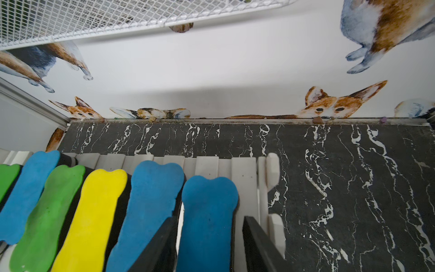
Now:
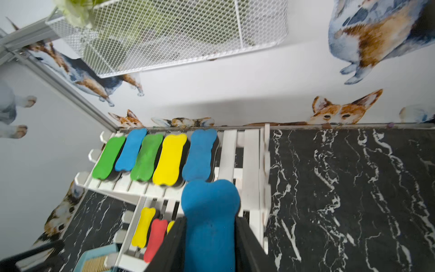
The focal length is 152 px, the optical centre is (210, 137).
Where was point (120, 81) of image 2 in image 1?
[53, 58]
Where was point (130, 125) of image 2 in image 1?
[84, 116]
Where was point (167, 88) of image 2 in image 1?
[124, 70]
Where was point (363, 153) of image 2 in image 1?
[357, 154]
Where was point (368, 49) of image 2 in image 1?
[387, 28]
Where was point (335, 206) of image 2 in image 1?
[328, 216]
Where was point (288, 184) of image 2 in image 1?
[277, 191]
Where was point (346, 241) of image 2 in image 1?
[340, 257]
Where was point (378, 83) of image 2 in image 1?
[383, 74]
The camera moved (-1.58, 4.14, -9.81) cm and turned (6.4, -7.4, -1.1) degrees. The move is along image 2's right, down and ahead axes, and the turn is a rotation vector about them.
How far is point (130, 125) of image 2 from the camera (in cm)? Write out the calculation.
In image 1: (84, 116)
Lens distortion: small
With the camera's turn undone = (84, 116) rotated by (-6.4, 7.4, 1.1) degrees = (115, 132)
Disparity in x = 115 − 130 = -15 px
Pixels from centre = 115 − 210 = -95 px
Depth = (focal length × move right − pixels from centre × move ahead) ÷ disparity = (152 × (-1.58) − (-95) × (-9.81)) ÷ (-15) = (-240.16 − 931.95) ÷ (-15) = -1172.11 ÷ (-15) = 78.1 cm
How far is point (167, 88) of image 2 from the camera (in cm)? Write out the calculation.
In image 1: (124, 70)
Lens distortion: small, but non-square pixels can throw off triangulation
Estimated depth ≈ 52.3 cm
